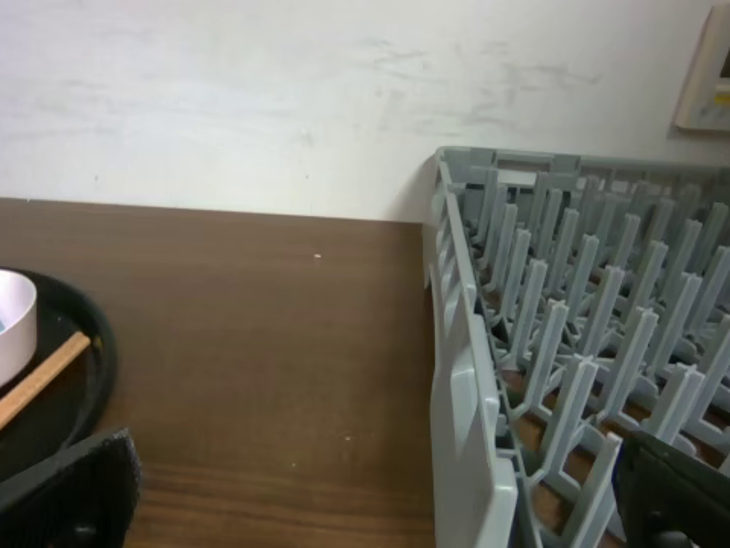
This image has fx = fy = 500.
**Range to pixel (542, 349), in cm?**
roughly 32.3 centimeters

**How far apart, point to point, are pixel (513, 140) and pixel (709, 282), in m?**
roughly 0.264 meters

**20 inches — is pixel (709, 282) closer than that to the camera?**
yes

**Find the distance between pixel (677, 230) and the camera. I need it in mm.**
roughly 535 millimeters

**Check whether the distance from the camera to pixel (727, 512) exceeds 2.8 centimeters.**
yes

